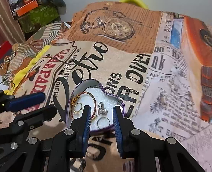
Q: Given 40 centimeters, is the spot at pixel (70,110) nearer the camera than that?
A: Yes.
Q: So which is further, the spot at pixel (96,17) or the stone at pixel (102,110)?
A: The spot at pixel (96,17) is further.
Q: What distance is the spot at pixel (143,148) from the camera at (centimetres)?
A: The spot at pixel (143,148) sits about 6.2 centimeters away.
Q: The spot at pixel (104,117) is how far from the camera (centimetres)?
A: Its depth is about 18.7 centimeters.
Q: Range to the spot at pixel (152,81) (centimetres)?
A: 24.9 centimeters, roughly.
